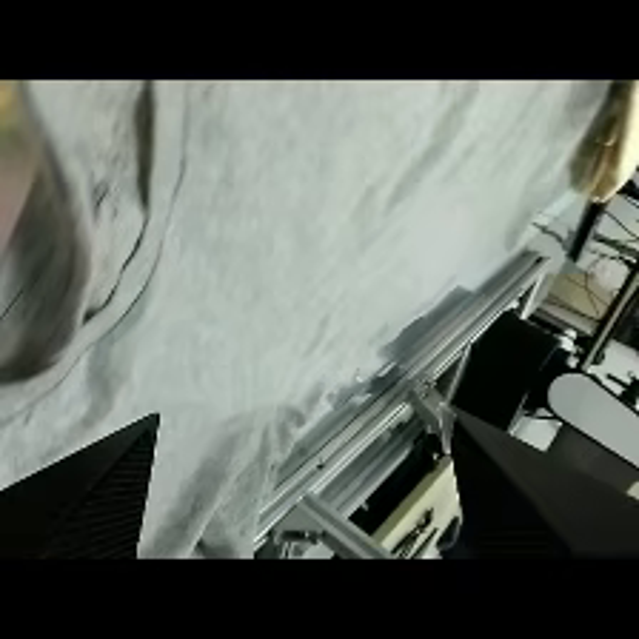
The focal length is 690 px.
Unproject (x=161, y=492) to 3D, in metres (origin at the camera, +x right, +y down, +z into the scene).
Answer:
(-0.077, 0.091, 0.385)

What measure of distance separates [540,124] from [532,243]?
249mm

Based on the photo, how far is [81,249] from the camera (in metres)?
0.23

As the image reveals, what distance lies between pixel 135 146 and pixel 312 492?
37.8 cm

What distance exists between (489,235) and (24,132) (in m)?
0.54

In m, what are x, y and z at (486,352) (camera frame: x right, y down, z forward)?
(0.210, 0.024, 0.765)

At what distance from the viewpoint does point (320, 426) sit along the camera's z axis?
55.6 centimetres

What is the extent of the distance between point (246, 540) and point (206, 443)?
0.09 m

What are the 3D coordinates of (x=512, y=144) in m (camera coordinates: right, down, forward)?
(0.180, -0.157, 0.575)

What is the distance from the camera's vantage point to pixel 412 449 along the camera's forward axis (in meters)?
0.79

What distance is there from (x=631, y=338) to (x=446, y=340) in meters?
2.93

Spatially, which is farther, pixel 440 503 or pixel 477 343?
pixel 440 503

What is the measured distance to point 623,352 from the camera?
10.606 ft

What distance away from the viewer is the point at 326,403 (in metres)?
0.52

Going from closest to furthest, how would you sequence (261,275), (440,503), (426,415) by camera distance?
(261,275) → (426,415) → (440,503)

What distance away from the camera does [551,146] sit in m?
0.70

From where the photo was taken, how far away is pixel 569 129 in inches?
28.43

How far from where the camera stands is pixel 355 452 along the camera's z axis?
59.4 cm

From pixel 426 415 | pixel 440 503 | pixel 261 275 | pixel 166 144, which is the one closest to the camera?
pixel 166 144

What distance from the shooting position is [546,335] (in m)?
0.77

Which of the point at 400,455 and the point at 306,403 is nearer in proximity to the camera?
the point at 306,403

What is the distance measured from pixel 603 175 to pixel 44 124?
873 millimetres
